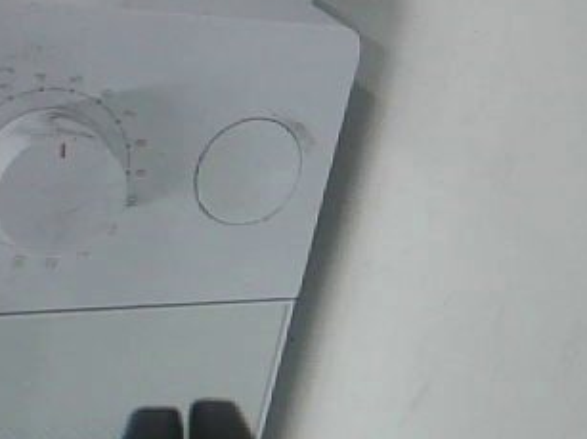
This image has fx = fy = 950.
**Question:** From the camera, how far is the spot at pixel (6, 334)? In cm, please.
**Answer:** 27.5 cm

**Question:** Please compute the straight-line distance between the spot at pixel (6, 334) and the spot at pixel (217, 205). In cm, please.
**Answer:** 7.4 cm

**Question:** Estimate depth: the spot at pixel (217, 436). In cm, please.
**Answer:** 10.6 cm

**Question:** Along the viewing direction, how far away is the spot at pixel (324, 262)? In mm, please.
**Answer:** 326 mm

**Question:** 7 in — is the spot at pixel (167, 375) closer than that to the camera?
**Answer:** No

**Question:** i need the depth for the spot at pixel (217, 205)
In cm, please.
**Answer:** 28.4 cm

